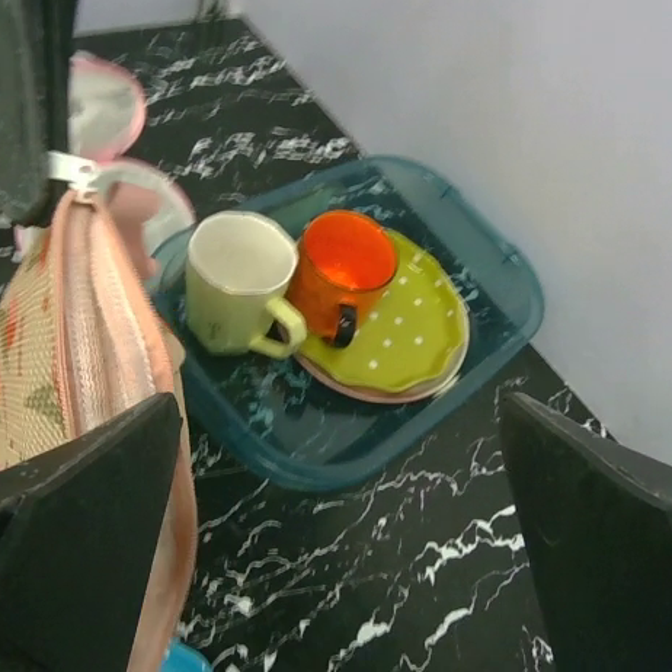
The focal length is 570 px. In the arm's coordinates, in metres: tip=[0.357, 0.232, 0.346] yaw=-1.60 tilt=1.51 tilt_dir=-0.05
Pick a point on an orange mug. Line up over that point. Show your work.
Orange mug: pixel (346, 265)
Where the gripper would land: (197, 620)
Error right in the picture: about 0.078 m
Error up in the picture: about 0.263 m
Picture right, in the arm's axes = (cos(yaw), sin(yaw)) = (cos(-1.60), sin(-1.60)) = (-0.029, -1.000)
Picture up, in the arm's axes = (-sin(yaw), cos(yaw)) = (1.000, -0.029)
Move = error right * picture right + error up * picture up = 0.078 * (-0.029, -1.000) + 0.263 * (1.000, -0.029) = (0.261, -0.086) m
Target = tip + move = (0.357, 0.232) + (0.261, -0.086) = (0.618, 0.146) m
Length of the move = sqrt(0.261^2 + (-0.086)^2) = 0.275 m
Lined up to begin with (within 0.02 m)? 0.275 >= 0.02, so no
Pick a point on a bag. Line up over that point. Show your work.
Bag: pixel (79, 348)
Where the gripper would land: (197, 620)
Error right in the picture: about -0.067 m
Error up in the picture: about 0.014 m
Picture right, in the arm's axes = (cos(yaw), sin(yaw)) = (cos(-1.60), sin(-1.60)) = (-0.029, -1.000)
Picture up, in the arm's axes = (-sin(yaw), cos(yaw)) = (1.000, -0.029)
Move = error right * picture right + error up * picture up = -0.067 * (-0.029, -1.000) + 0.014 * (1.000, -0.029) = (0.016, 0.067) m
Target = tip + move = (0.357, 0.232) + (0.016, 0.067) = (0.373, 0.299) m
Length of the move = sqrt(0.016^2 + 0.067^2) = 0.069 m
Lined up to begin with (within 0.02 m)? 0.069 >= 0.02, so no
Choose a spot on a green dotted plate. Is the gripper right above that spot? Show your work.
Green dotted plate: pixel (402, 348)
Where the gripper would land: (197, 620)
Error right in the picture: about 0.159 m
Error up in the picture: about 0.243 m
Picture right, in the arm's axes = (cos(yaw), sin(yaw)) = (cos(-1.60), sin(-1.60)) = (-0.029, -1.000)
Picture up, in the arm's axes = (-sin(yaw), cos(yaw)) = (1.000, -0.029)
Move = error right * picture right + error up * picture up = 0.159 * (-0.029, -1.000) + 0.243 * (1.000, -0.029) = (0.238, -0.166) m
Target = tip + move = (0.357, 0.232) + (0.238, -0.166) = (0.595, 0.066) m
Length of the move = sqrt(0.238^2 + (-0.166)^2) = 0.290 m
Lined up (within 0.02 m)? 0.290 >= 0.02, so no
